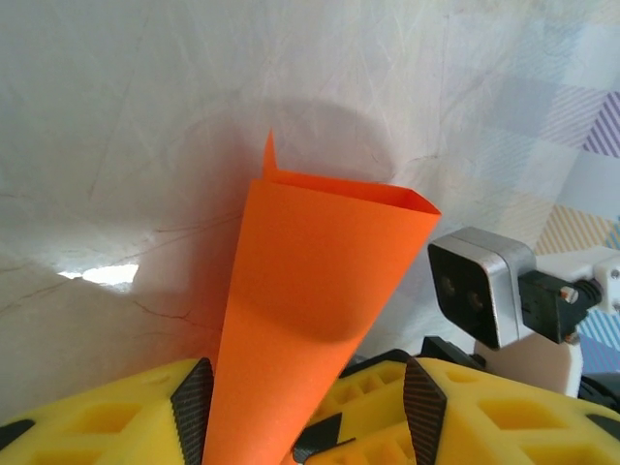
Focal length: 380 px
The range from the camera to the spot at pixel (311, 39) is 9.2 centimetres.
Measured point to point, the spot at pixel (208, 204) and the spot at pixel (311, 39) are 4.7 centimetres apart.
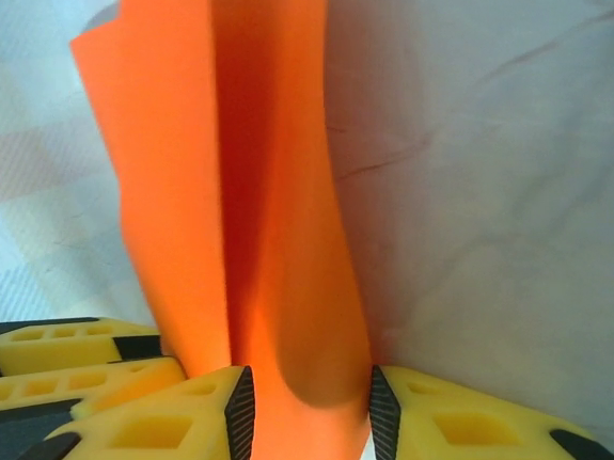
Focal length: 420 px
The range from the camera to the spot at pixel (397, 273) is 8.0 centimetres.
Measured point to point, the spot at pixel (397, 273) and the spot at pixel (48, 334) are 14.1 centimetres apart.
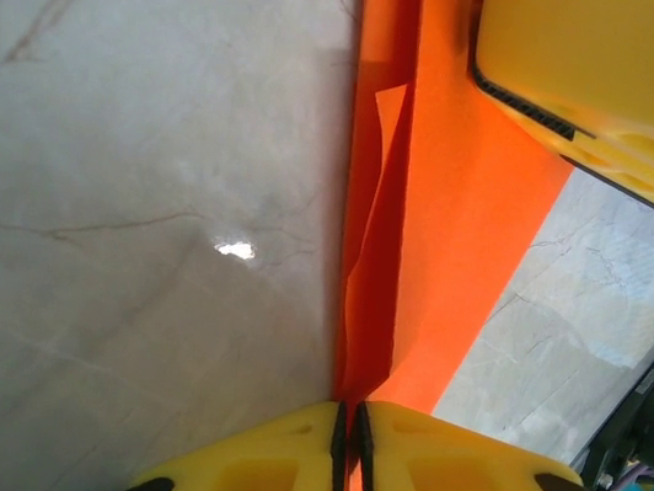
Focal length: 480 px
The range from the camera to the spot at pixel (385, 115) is 7.3 centimetres.
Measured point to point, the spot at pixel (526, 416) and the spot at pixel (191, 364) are 16.4 centimetres apart.
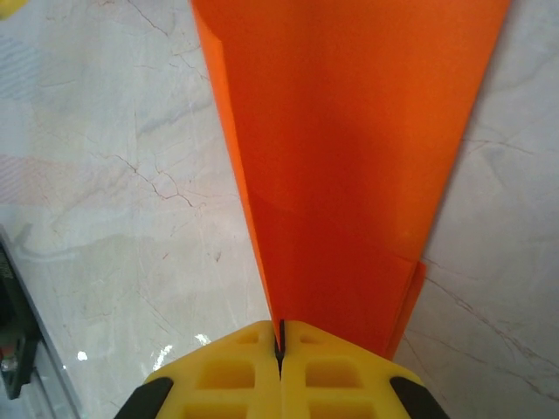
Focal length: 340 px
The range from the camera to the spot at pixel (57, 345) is 23.9 centimetres.
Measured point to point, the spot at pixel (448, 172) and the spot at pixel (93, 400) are 22.4 centimetres apart.
